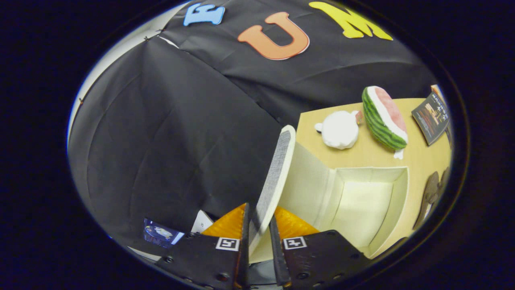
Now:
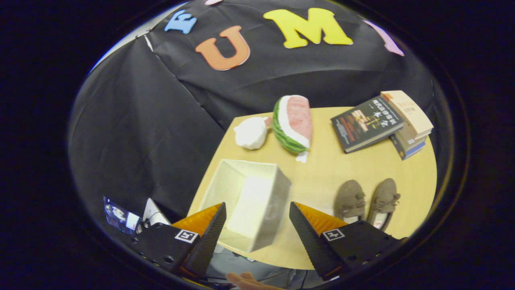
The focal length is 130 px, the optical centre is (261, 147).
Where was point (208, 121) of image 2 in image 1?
[267, 120]
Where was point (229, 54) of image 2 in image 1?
[285, 41]
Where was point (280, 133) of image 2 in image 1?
[383, 129]
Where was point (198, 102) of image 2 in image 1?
[252, 99]
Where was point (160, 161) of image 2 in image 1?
[214, 170]
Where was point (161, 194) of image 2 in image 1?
[214, 204]
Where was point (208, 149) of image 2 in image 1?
[269, 151]
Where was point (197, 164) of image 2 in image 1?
[258, 169]
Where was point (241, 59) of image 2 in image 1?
[301, 47]
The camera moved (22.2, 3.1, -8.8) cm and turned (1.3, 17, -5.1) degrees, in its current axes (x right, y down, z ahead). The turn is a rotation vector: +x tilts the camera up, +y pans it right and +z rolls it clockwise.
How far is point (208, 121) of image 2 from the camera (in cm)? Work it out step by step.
Match in image 1: (267, 120)
Lens distortion: too large to triangulate
Estimated depth ≈ 99.4 cm
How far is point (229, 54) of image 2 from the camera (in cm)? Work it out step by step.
Match in image 1: (285, 41)
Lens distortion: too large to triangulate
Estimated depth ≈ 52.6 cm
